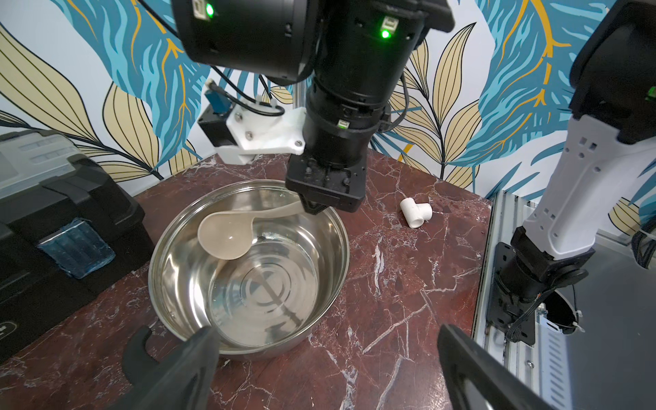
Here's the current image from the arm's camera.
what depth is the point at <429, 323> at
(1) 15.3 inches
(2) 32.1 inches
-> 1
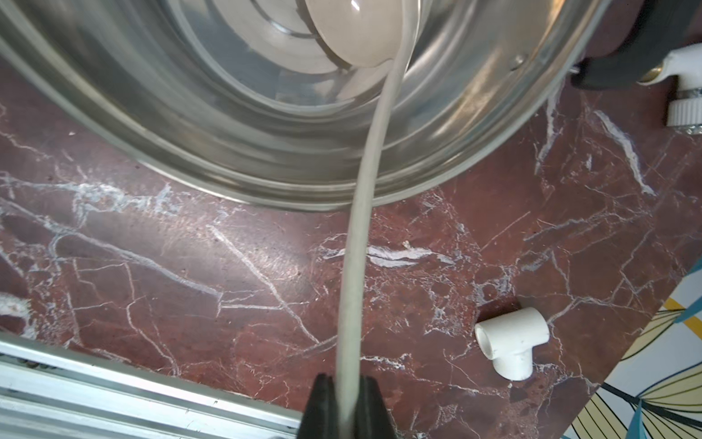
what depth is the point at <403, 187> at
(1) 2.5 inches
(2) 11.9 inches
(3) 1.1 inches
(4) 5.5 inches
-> 4
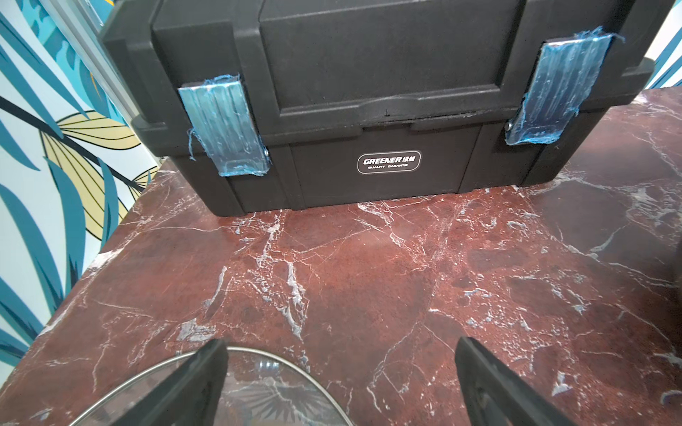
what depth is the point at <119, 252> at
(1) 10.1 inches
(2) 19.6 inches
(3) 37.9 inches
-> 1
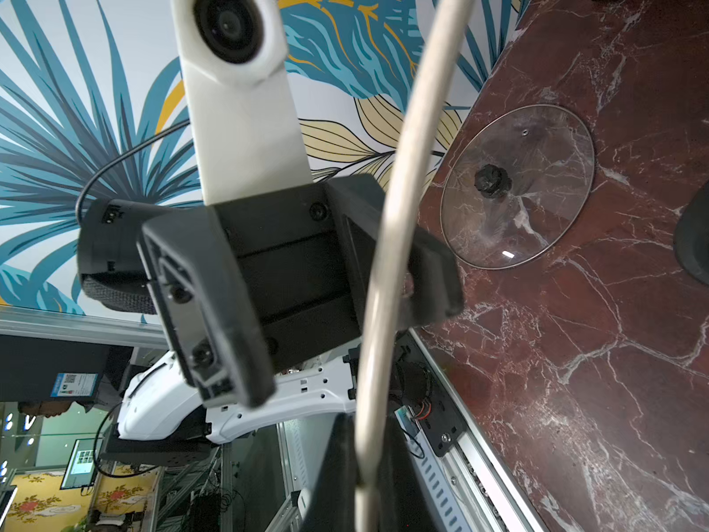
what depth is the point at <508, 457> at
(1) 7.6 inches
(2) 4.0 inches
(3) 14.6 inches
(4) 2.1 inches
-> 3
